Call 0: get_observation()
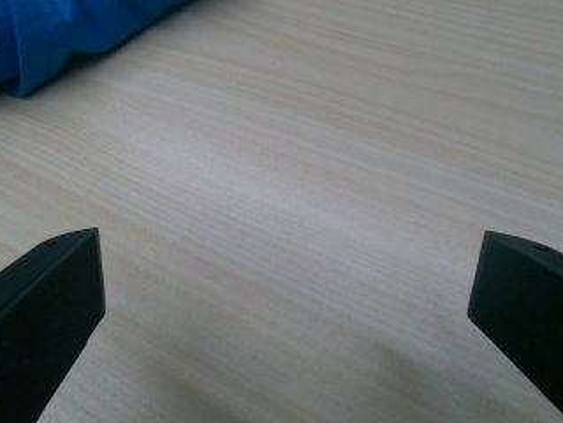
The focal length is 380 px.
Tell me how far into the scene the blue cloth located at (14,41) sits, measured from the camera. 14.3 cm
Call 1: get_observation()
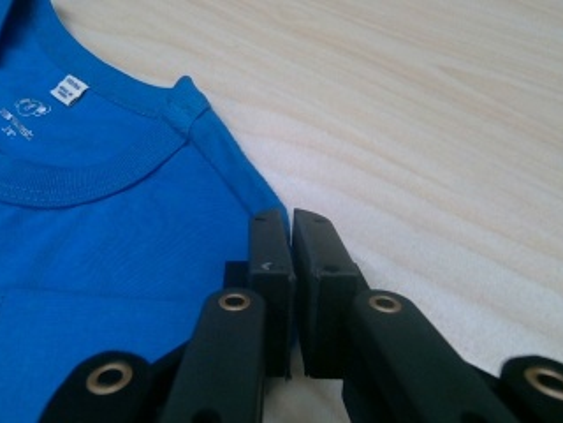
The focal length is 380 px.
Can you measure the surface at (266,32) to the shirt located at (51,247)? 13.5 cm
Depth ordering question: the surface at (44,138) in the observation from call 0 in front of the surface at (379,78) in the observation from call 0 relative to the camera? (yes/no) yes
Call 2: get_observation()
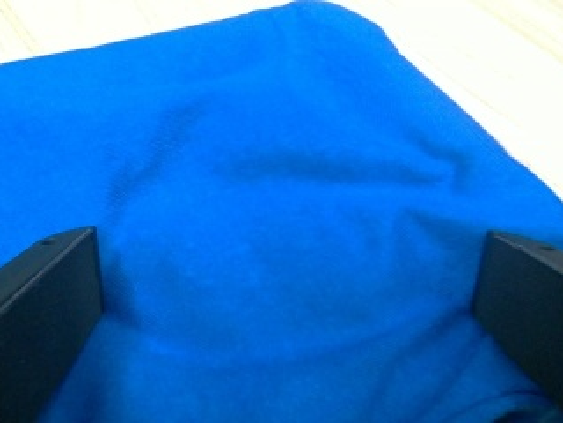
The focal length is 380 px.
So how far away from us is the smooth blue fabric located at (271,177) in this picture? 9.7 cm
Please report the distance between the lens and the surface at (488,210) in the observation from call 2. 9.4 cm
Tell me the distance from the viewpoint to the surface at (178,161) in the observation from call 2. 9.6 cm
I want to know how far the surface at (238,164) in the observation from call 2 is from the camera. 9.8 cm
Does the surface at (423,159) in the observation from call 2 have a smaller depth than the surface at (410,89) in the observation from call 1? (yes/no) yes
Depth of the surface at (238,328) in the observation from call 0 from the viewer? 11.5 cm
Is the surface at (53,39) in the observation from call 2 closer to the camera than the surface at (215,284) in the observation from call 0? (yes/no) no
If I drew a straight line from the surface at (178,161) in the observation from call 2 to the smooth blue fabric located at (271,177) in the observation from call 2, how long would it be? 2.4 cm
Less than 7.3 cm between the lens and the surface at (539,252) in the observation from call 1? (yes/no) no
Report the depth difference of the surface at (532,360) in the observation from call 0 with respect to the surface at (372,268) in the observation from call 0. -5.2 cm
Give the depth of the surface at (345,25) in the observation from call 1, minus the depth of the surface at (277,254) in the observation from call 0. 5.3 cm
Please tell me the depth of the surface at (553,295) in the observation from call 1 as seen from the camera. 11.1 cm
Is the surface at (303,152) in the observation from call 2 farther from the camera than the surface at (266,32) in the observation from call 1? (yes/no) no
